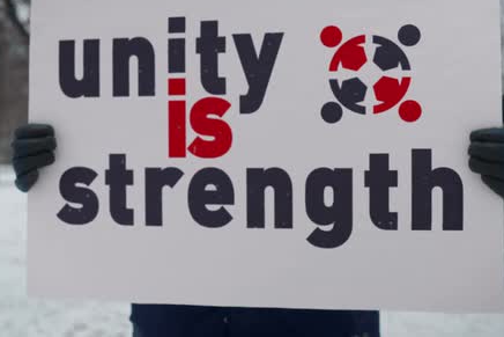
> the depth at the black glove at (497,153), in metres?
About 0.83 m
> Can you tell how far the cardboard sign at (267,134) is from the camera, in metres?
About 0.88 m
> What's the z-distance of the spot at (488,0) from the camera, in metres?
About 0.86 m
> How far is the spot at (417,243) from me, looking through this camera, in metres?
About 0.86 m
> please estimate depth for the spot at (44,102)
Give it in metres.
About 0.91 m
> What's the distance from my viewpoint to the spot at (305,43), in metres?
About 0.88 m
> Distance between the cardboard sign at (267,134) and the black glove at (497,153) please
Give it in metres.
About 0.29 m
